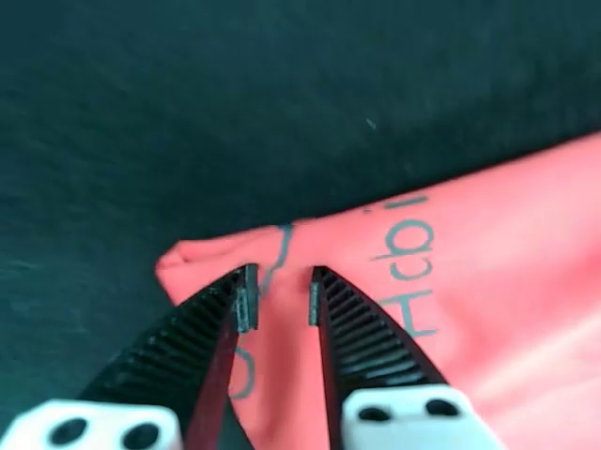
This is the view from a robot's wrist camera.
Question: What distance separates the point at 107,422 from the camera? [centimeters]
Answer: 7.2

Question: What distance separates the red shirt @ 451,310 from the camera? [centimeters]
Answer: 14.5

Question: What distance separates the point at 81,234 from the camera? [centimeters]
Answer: 12.9

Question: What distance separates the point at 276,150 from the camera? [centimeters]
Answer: 12.1

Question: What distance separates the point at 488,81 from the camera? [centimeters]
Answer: 11.2

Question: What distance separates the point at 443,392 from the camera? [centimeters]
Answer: 8.1

